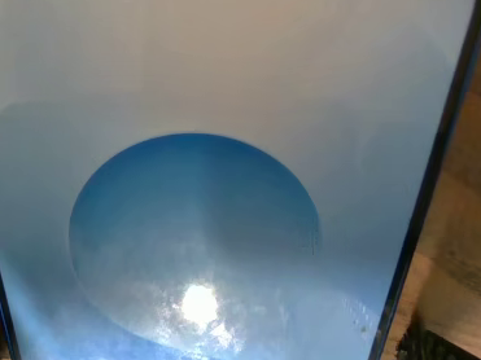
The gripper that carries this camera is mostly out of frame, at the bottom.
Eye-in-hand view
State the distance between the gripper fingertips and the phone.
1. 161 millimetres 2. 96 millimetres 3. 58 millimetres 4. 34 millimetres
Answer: 3. 58 millimetres
